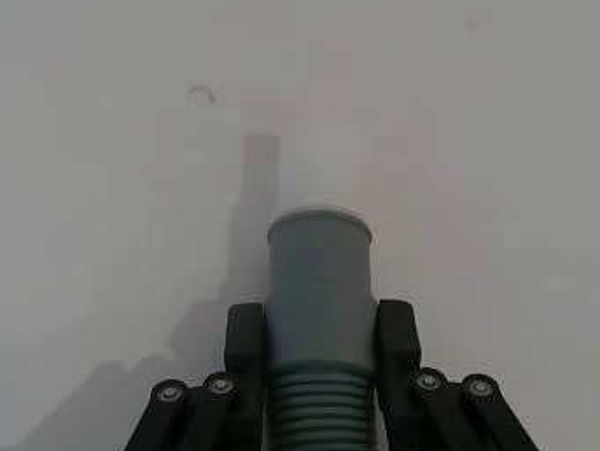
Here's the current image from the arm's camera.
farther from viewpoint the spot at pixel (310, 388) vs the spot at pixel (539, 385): the spot at pixel (539, 385)
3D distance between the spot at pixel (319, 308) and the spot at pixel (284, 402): 0.9in
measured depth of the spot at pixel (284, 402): 5.9in
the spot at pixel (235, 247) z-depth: 7.1in
